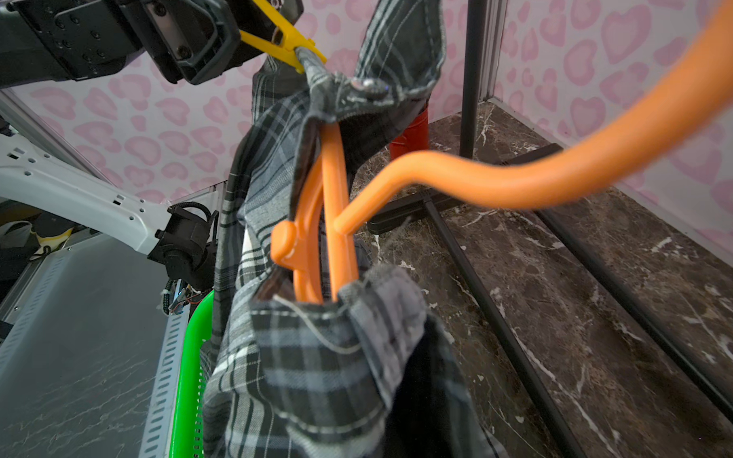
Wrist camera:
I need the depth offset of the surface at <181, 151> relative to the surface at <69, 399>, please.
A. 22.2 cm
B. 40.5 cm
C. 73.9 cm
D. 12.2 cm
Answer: A
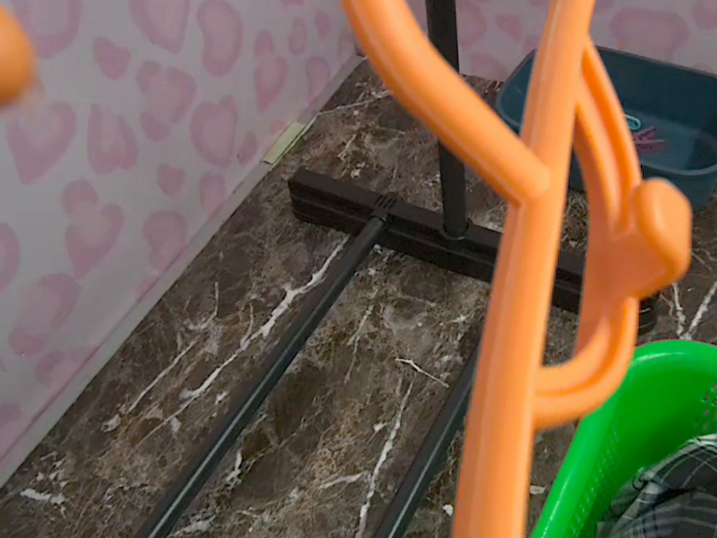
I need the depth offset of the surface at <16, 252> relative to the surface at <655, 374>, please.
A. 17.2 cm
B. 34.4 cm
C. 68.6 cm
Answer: A
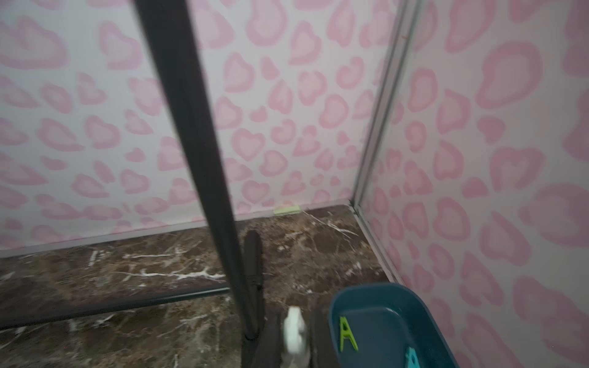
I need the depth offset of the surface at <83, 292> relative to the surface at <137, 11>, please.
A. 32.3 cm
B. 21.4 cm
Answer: A
